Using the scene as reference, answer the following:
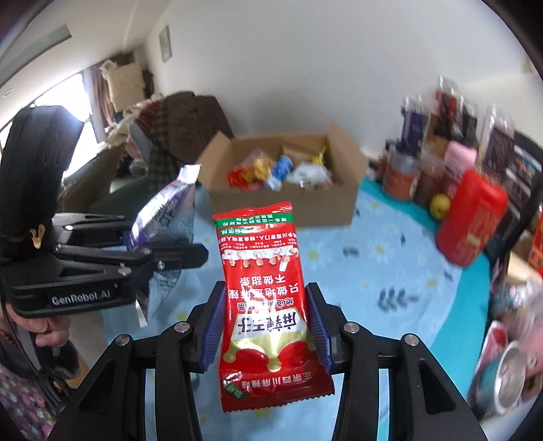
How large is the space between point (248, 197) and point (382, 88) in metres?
0.513

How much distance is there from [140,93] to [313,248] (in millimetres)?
3080

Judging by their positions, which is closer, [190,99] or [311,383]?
[311,383]

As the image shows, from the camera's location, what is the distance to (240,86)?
86.7cm

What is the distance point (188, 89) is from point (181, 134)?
0.967 m

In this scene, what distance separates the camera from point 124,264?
0.095m

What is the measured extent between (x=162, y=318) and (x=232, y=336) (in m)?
0.190

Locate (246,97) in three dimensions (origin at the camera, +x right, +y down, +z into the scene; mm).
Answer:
(-106, -668, 885)

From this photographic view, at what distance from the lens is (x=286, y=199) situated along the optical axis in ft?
0.968

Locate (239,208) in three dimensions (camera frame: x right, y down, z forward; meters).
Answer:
(-0.043, -0.036, 0.312)

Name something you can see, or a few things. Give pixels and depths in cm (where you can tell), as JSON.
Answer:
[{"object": "yellow-green fruit", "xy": [440, 206], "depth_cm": 31.4}, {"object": "glossy red snack packet", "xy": [266, 305], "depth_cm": 10.7}, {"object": "tall red plastic canister", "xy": [470, 217]}, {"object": "open brown cardboard box", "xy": [322, 208], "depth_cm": 30.7}]

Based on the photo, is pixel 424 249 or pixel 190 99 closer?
pixel 424 249

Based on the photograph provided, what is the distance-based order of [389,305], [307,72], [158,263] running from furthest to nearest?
1. [307,72]
2. [389,305]
3. [158,263]

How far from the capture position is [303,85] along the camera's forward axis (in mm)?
618

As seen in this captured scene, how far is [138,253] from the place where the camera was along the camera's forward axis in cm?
10.4

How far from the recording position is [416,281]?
0.242 metres

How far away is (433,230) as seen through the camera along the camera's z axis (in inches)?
12.45

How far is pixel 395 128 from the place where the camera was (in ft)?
1.507
